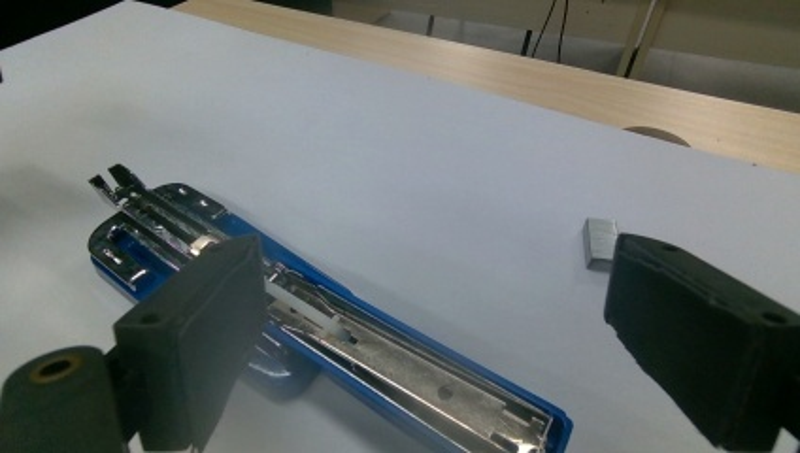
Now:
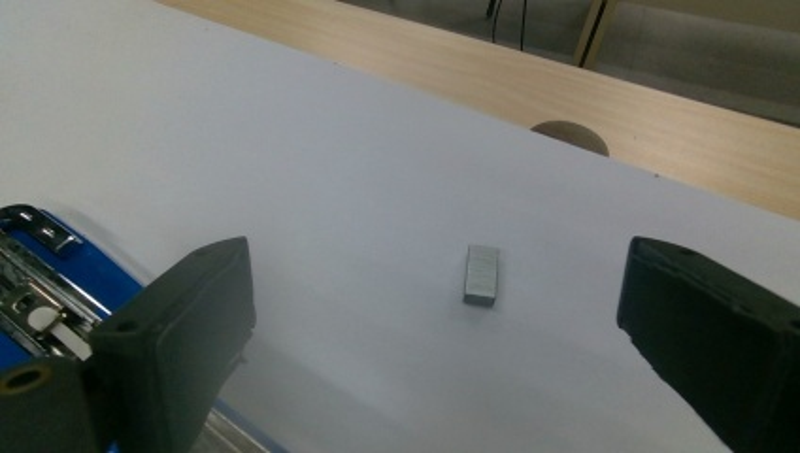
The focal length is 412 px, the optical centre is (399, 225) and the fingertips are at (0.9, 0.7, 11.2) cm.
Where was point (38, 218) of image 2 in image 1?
[192, 193]
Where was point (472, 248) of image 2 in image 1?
[590, 221]
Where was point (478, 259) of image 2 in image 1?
[597, 230]
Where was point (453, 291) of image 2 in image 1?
[575, 257]
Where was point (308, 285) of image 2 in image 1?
[440, 253]
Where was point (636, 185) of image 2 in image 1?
[737, 172]
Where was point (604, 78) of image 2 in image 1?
[673, 90]
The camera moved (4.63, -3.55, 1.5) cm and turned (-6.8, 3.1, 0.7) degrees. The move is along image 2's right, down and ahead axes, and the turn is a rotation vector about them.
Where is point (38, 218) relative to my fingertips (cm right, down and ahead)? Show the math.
In image 1: (192, 193)
Lens distortion: small
With the camera's turn undone = (192, 193) rotated by (6.8, -3.1, -0.7) degrees = (159, 144)
Parallax in x = 159 - 38 = 121 px
Pixels from centre = 159 - 399 = -240 px
Depth = (focal length * move right - pixels from centre * move ahead) / parallax = (412 * 4.63 - (-240) * 1.5) / 121 = (1907.56 - (-360)) / 121 = 2267.56 / 121 = 18.7 cm
Right of the camera ~ -16.6 cm
Down from the camera ~ -0.4 cm
Offset = (right, down, depth) - fingertips = (-16.6, -0.4, 18.7) - (0.9, 0.7, 11.2) = (-17.5, -1.1, 7.5) cm
Would closing now pinch that exact spot? no
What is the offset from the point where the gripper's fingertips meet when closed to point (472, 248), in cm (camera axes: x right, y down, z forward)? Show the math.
In image 1: (590, 221)
Lens distortion: small
With the camera's turn undone = (590, 221) rotated by (6.8, -3.1, -0.7) degrees = (565, 170)
Parallax in x = 565 - 472 = 93 px
Pixels from centre = 565 - 399 = 166 px
Depth = (focal length * move right - pixels from centre * move ahead) / parallax = (412 * 4.63 - 166 * 1.5) / 93 = (1907.56 - 249) / 93 = 1658.56 / 93 = 17.8 cm
Right of the camera = (x - centre x) * depth / focal length = (472 - 399) * 17.8 / 412 = 3.2 cm
Down from the camera = (y - centre y) * depth / focal length = (248 - 225) * 17.8 / 412 = 1.0 cm
Offset = (right, down, depth) - fingertips = (3.2, 1.0, 17.8) - (0.9, 0.7, 11.2) = (2.3, 0.3, 6.6) cm
Would closing now pinch that exact spot? no
